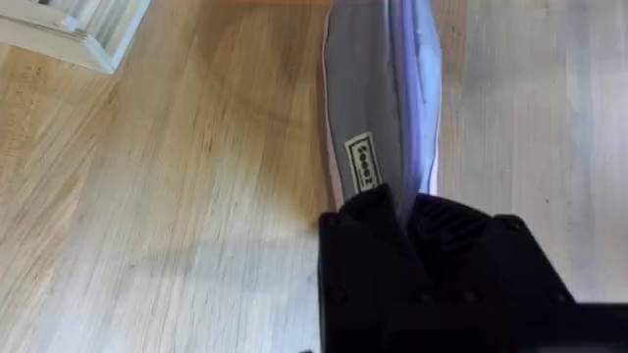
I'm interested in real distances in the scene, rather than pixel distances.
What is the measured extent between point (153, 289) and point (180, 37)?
0.204 m

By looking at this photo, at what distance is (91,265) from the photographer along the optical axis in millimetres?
252

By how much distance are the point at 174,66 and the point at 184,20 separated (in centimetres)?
4.5

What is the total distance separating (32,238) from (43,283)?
0.033 metres

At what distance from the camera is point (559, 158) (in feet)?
0.964

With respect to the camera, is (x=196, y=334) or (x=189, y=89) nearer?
(x=196, y=334)

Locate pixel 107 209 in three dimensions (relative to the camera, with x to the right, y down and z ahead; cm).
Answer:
(-14.9, 2.1, 26.2)

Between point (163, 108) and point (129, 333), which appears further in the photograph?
point (163, 108)

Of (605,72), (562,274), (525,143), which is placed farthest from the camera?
(605,72)

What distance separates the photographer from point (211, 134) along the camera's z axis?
282mm

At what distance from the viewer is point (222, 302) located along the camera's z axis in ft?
0.823

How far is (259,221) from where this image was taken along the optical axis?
0.267m

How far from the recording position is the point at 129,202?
0.264 meters

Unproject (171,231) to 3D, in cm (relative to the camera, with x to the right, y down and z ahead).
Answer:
(-10.2, 3.8, 26.1)

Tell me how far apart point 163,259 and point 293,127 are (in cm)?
13.8

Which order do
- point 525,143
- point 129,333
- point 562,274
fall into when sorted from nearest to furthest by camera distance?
point 129,333, point 562,274, point 525,143

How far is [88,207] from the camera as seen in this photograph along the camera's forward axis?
0.262 metres

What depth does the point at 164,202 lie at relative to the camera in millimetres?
266

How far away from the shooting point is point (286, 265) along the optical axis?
10.23 inches

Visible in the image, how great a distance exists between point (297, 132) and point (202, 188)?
0.281 feet

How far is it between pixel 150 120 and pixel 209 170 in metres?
0.063

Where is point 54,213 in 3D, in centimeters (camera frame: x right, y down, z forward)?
(-18.6, 2.4, 25.9)

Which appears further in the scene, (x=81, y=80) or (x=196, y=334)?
(x=81, y=80)
